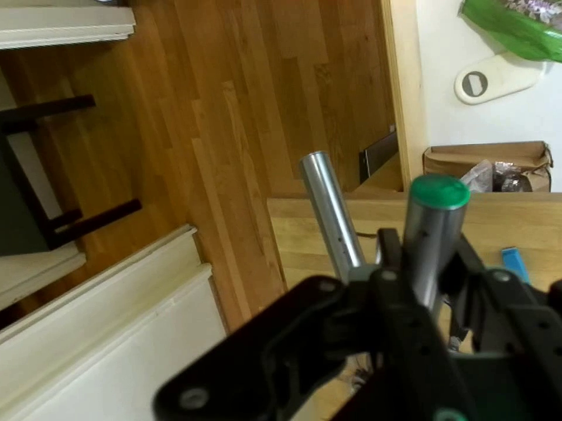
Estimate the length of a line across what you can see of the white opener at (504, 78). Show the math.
Real size ≈ 5.0 cm
Edge pixels: (496, 54), (509, 94)
Size in the image = √((509 - 496)² + (94 - 54)²) = 42 px
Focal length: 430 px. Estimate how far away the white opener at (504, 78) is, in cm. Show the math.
Distance from the camera = focal length × real size / size in the image = 430 × 5.0 / 42 = 51.2 cm
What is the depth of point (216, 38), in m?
1.563
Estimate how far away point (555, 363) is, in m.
0.084
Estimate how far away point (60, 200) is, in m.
2.431
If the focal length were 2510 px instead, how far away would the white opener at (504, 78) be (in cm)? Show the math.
Distance from the camera = focal length × real size / size in the image = 2510 × 5.0 / 42 = 298.8 cm
